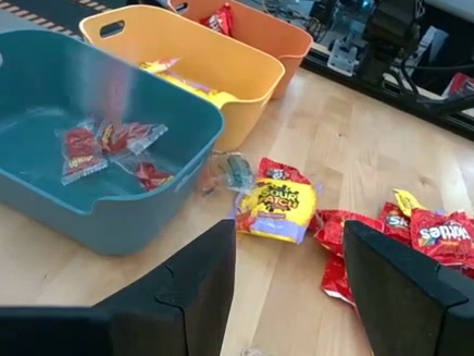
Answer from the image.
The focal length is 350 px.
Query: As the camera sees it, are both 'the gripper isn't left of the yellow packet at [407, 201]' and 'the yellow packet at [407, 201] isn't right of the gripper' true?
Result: no
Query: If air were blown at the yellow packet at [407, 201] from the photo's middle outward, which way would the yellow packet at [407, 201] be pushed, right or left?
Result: right
